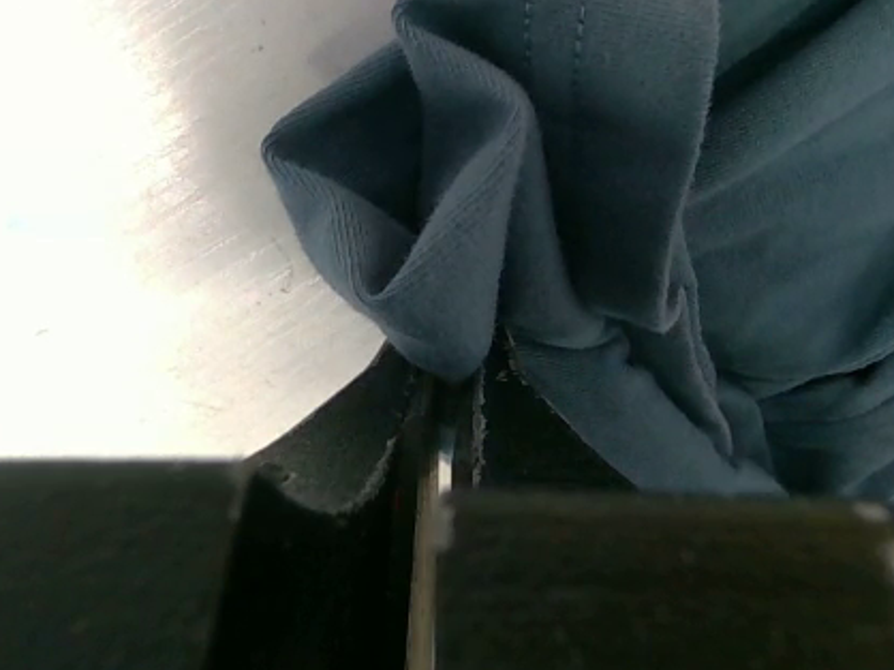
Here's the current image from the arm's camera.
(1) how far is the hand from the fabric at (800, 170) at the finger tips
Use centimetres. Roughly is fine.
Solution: 7
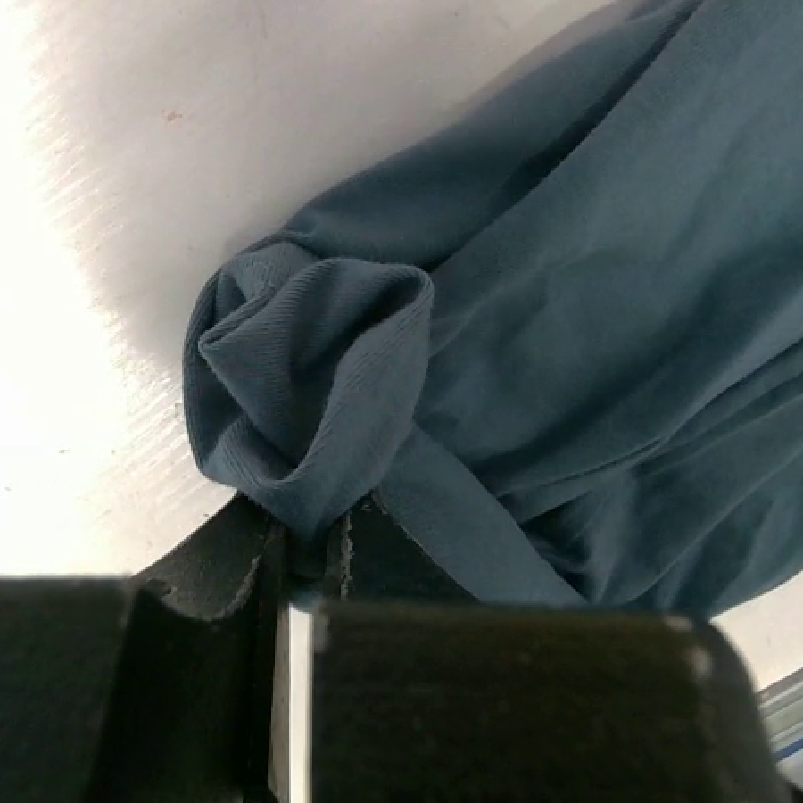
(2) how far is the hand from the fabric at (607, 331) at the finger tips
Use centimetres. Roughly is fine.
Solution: 7
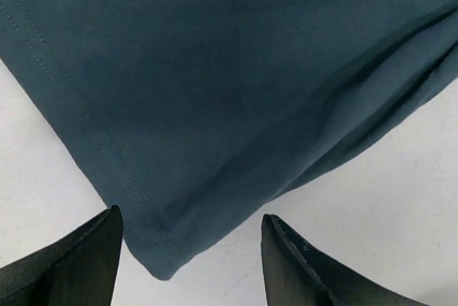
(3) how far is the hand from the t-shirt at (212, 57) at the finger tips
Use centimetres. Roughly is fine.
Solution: 8
